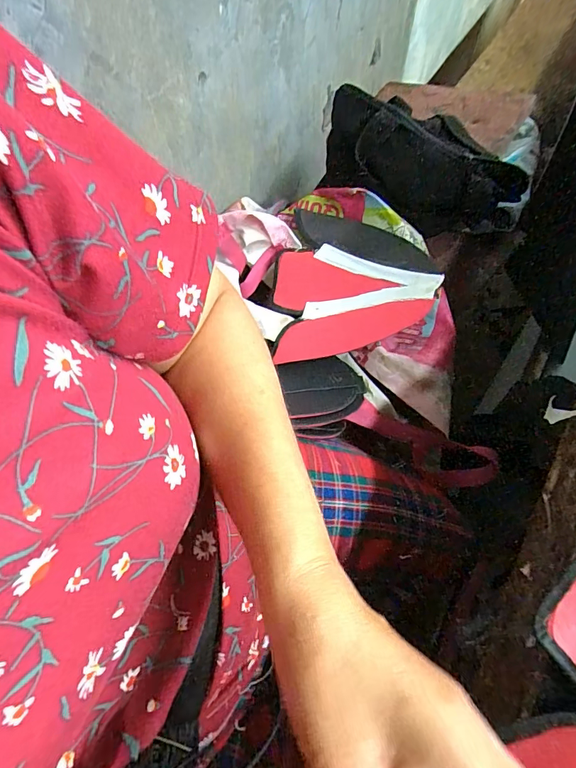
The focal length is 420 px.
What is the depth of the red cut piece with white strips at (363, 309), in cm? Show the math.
Edges: (274, 303), (443, 278)
True size ~ 21.9 cm
Apparent size = sqrt((443 - 274)**2 + (303 - 278)**2) = 171 px
Depth = focal length * true size / apparent size = 420 * 21.9 / 171 = 53.8 cm
